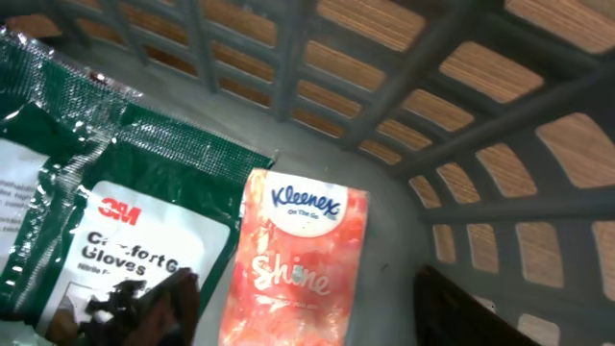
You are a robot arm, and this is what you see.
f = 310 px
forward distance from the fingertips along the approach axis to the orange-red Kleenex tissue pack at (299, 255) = 0.030m
